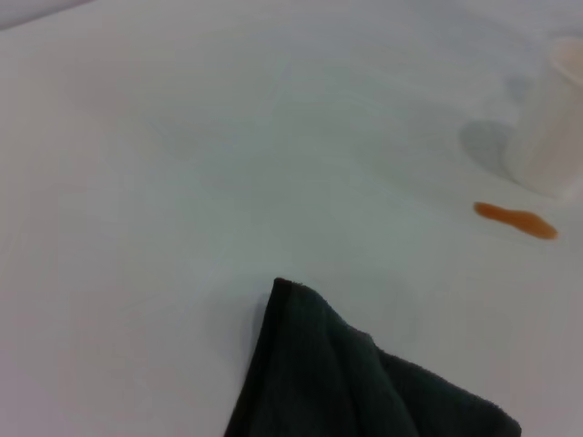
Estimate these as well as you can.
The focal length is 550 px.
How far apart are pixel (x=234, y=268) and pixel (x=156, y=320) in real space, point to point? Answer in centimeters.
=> 4.6 cm
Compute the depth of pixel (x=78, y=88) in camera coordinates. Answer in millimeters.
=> 338 mm
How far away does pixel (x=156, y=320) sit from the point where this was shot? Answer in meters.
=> 0.235 m
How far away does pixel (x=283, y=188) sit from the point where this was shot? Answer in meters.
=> 0.314 m
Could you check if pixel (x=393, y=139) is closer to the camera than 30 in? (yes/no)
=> yes
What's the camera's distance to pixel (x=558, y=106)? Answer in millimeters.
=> 325 mm
